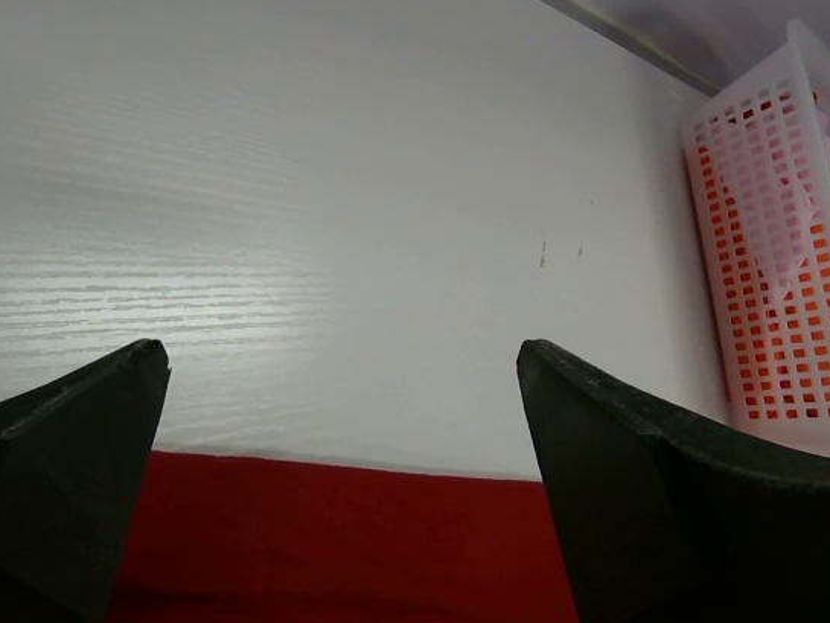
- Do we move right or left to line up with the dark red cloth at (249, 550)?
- Pretty sure it's left.
